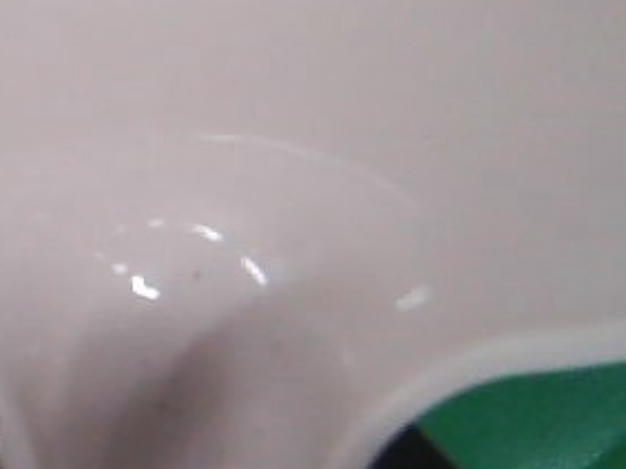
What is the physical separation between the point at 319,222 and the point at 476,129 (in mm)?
19

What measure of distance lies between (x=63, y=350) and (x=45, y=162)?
0.022 meters

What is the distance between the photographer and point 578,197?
0.111 meters

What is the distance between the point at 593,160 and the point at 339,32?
29 mm

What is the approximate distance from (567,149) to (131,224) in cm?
4.4

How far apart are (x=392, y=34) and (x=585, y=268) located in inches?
1.22

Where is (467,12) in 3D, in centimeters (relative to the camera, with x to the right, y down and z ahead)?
(1.6, -2.4, 11.8)

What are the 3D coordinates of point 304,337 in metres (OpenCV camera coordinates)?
(-0.001, 0.009, 0.100)

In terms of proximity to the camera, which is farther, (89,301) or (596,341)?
(596,341)

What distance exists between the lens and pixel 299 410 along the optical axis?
0.381 feet

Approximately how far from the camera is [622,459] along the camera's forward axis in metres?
0.223

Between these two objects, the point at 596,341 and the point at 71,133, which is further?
the point at 596,341

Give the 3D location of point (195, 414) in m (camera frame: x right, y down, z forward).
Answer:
(-0.011, 0.017, 0.103)

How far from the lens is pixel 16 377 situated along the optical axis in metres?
0.096

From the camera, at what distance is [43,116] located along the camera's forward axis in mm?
111

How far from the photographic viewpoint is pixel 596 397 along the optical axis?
0.696 ft

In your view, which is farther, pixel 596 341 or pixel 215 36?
pixel 596 341

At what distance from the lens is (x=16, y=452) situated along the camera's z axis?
0.092 meters

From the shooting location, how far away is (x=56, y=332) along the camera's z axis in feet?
0.331

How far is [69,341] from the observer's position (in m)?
0.100

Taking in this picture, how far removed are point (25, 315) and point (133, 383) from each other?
0.041ft
